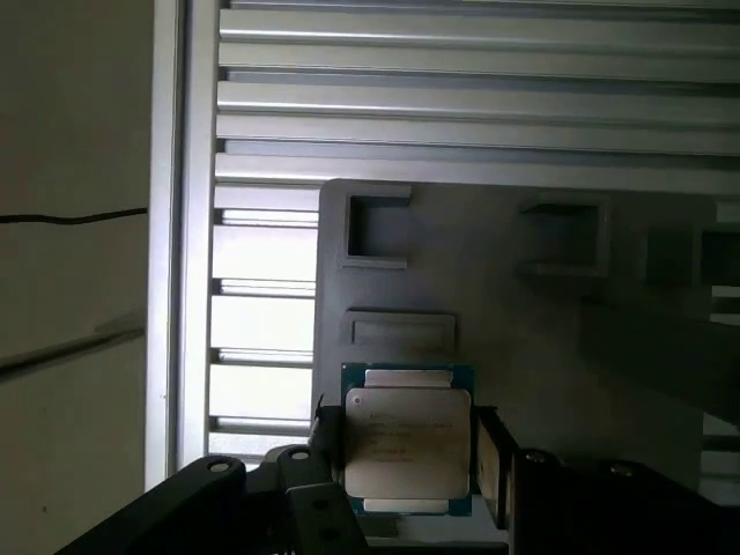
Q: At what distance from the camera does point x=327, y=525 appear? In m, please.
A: Around 0.083 m.
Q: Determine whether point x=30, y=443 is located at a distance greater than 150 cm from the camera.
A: No.
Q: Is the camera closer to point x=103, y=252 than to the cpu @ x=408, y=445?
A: No.
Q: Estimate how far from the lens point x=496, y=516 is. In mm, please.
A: Around 118 mm.
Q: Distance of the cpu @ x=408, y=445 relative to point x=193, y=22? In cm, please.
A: Around 24.9 cm.
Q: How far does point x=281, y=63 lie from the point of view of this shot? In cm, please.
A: Around 25.3 cm.
